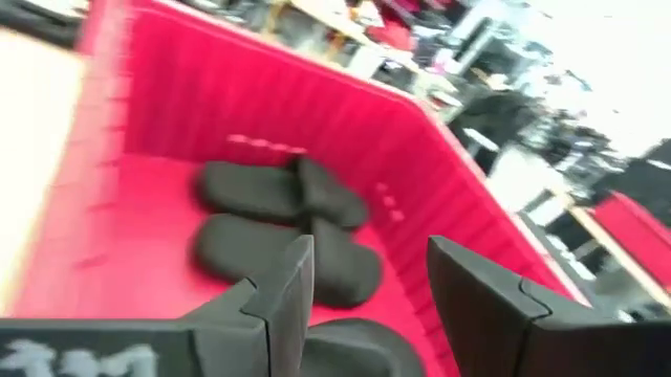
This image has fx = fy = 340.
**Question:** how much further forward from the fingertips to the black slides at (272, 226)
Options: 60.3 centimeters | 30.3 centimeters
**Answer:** 30.3 centimeters

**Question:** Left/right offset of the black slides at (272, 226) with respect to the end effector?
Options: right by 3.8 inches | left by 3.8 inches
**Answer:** left by 3.8 inches

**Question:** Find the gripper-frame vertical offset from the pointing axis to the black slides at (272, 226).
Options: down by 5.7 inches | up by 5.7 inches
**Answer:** down by 5.7 inches

